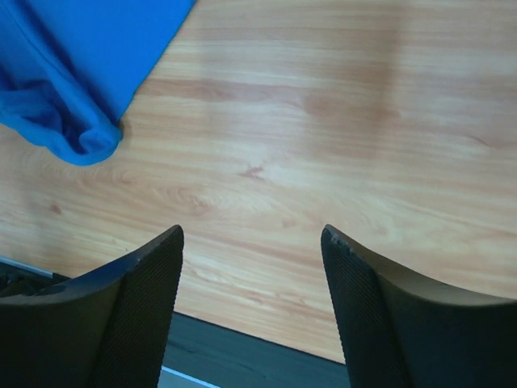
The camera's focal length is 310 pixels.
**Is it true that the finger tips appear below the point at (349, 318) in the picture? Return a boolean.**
False

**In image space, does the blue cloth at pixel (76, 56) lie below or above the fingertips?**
Above

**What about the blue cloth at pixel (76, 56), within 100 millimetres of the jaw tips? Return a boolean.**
False

